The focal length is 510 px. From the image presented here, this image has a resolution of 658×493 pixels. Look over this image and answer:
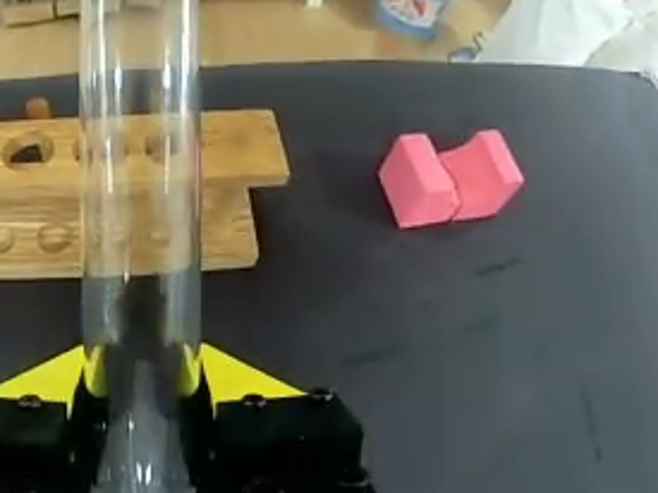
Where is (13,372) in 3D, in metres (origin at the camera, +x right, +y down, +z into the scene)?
(-0.145, 0.067, 0.204)

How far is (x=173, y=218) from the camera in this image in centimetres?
9.1

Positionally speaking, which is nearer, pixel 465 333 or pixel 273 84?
pixel 465 333

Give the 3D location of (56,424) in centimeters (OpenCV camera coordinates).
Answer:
(-4.0, 3.0, 6.9)

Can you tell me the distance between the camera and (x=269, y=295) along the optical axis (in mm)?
266

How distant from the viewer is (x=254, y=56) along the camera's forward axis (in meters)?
1.438

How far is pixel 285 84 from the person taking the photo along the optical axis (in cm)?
34.3

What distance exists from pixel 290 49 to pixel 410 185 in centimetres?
134.3

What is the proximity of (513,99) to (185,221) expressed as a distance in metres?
0.394

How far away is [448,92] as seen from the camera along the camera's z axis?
391 millimetres

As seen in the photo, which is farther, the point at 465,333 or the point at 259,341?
the point at 465,333

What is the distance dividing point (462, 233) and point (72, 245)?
236 mm

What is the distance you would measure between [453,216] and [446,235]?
13 mm

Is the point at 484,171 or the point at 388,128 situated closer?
the point at 484,171

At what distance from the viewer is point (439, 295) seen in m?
0.298

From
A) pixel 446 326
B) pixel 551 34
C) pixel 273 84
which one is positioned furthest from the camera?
pixel 551 34

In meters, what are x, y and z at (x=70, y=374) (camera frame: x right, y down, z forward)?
(-0.048, 0.027, 0.087)

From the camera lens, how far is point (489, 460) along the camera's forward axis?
0.259 meters

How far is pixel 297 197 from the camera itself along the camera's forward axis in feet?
0.986

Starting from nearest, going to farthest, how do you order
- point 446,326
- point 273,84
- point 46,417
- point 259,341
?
1. point 46,417
2. point 259,341
3. point 446,326
4. point 273,84

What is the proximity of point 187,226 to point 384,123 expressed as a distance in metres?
0.278

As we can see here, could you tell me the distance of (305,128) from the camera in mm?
328

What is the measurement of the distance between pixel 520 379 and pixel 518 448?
4.2 centimetres
